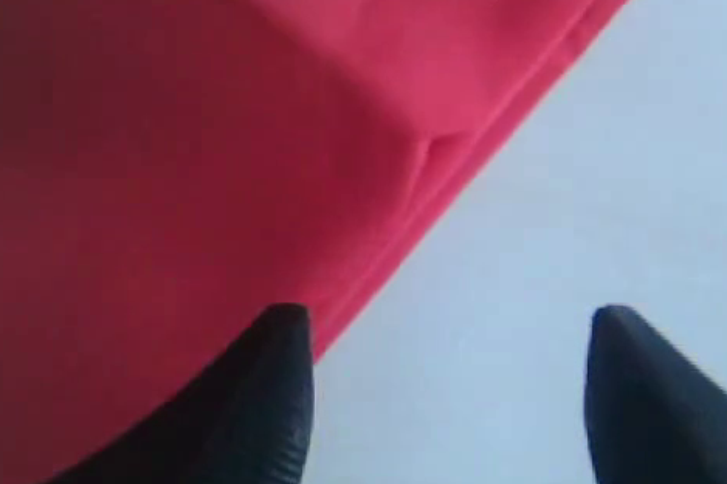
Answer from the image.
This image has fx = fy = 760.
Q: Along the gripper's pointing direction, how far is the fingertip plane from the red cloth @ (x=186, y=118)? I need it in mm. Roughly is fine. Answer in a sentence.
A: Along where the gripper points, the separation between its tips and the red cloth @ (x=186, y=118) is 40 millimetres.
Q: Sideways adjustment for the red cloth @ (x=186, y=118)? I need it in mm. Roughly is fine. Answer in a sentence.
A: The lateral shift required before the jaws line up with the red cloth @ (x=186, y=118) is 51 millimetres left.
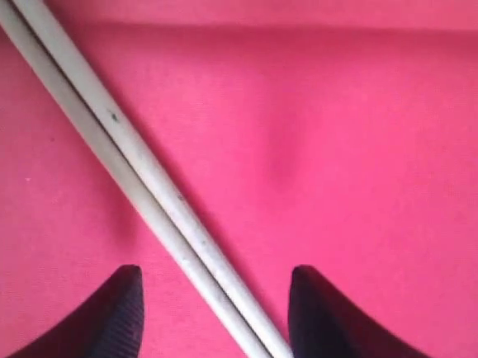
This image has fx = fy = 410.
Q: Along the gripper's pointing direction, how far is the fingertip plane from the red cloth @ (x=349, y=148)? I need it in mm. Roughly is fine. Answer in a sentence.
A: Along where the gripper points, the separation between its tips and the red cloth @ (x=349, y=148) is 25 millimetres.
Q: Sideways adjustment for the red cloth @ (x=349, y=148)? I need it in mm. Roughly is fine. Answer in a sentence.
A: The lateral shift required before the jaws line up with the red cloth @ (x=349, y=148) is 42 millimetres right.
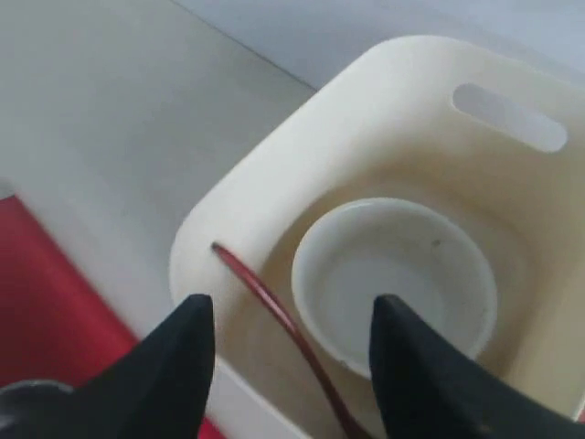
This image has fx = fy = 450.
Q: Along the gripper's pointing direction, how far is the fingertip plane from the pale bowl @ (x=392, y=280)? I need it in mm. Roughly is fine. Answer in a sentence.
A: Along where the gripper points, the separation between its tips and the pale bowl @ (x=392, y=280) is 197 millimetres.
Q: Sideways adjustment for the pale bowl @ (x=392, y=280)? I need it in mm. Roughly is fine. Answer in a sentence.
A: The lateral shift required before the jaws line up with the pale bowl @ (x=392, y=280) is 78 millimetres right.
